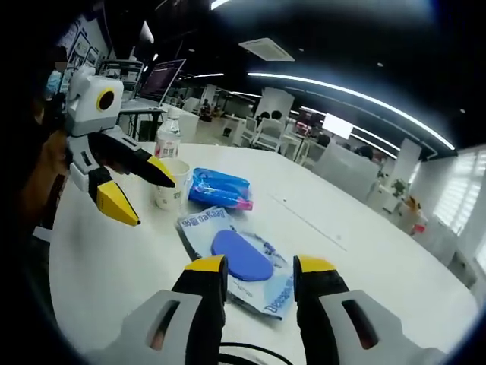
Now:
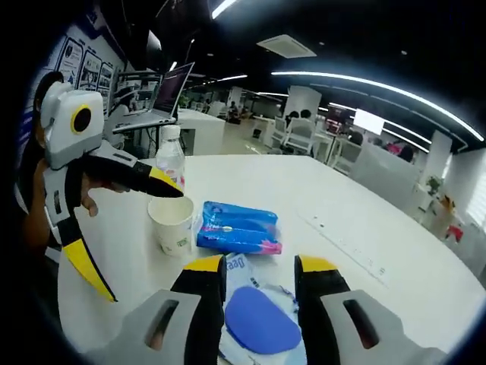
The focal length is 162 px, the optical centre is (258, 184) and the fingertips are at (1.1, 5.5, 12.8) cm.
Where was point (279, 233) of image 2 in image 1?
[250, 194]
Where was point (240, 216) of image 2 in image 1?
[221, 181]
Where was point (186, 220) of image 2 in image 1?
[183, 175]
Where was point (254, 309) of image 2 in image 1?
[234, 246]
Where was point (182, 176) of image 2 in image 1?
[177, 149]
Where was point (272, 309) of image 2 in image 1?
[249, 248]
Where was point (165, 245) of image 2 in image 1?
[162, 198]
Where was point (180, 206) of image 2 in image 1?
[179, 164]
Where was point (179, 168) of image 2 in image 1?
[176, 141]
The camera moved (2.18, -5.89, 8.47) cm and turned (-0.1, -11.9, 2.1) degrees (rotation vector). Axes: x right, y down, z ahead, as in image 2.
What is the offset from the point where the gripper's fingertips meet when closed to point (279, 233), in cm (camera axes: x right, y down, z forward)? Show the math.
Match in image 1: (250, 194)
Lens distortion: small
Without the rotation = (250, 194) rotated by (0.1, 11.9, -2.1) degrees = (284, 193)
Disparity in y = 193 - 233 = -40 px
Pixels from centre = 193 - 184 = 9 px
Depth = (focal length × move down - pixels from centre × move ahead) / disparity = (162 × (-5.89) - 9 × 8.47) / (-40) = (-954.18 - 76.23) / (-40) = -1030.41 / (-40) = 25.8 cm
Right of the camera ≈ 3.5 cm
Down from the camera ≈ 7.9 cm
Offset = (right, down, depth) - fingertips = (3.5, 7.9, 25.8) - (1.1, 5.5, 12.8) = (2.4, 2.4, 13.0) cm
Between the fingers? no
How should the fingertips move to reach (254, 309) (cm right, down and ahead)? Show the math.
Match in image 1: (234, 246)
Lens distortion: too large to triangulate
Depth ≈ 15.9 cm
Right of the camera ≈ -0.5 cm
Down from the camera ≈ 15.7 cm
Offset = (right, down, depth) - fingertips = (-0.5, 15.7, 15.9) - (1.1, 5.5, 12.8) = (-1.6, 10.2, 3.1) cm
Between the fingers? no
